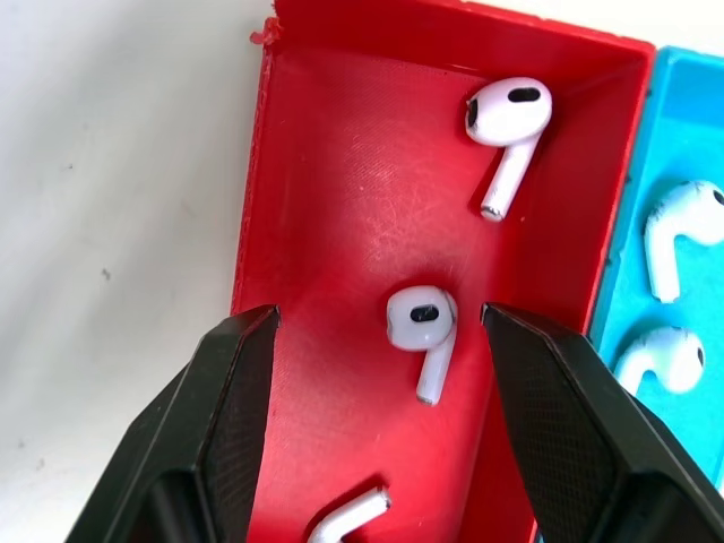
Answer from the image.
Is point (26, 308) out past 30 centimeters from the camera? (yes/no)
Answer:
no
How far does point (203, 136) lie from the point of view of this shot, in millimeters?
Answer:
118 millimeters
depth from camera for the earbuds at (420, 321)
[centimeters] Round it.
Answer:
12 centimeters
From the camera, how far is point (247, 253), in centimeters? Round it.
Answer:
12 centimeters
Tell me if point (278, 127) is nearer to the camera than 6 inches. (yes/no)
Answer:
yes
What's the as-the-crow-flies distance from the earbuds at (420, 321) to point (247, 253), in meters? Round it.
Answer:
0.05 meters
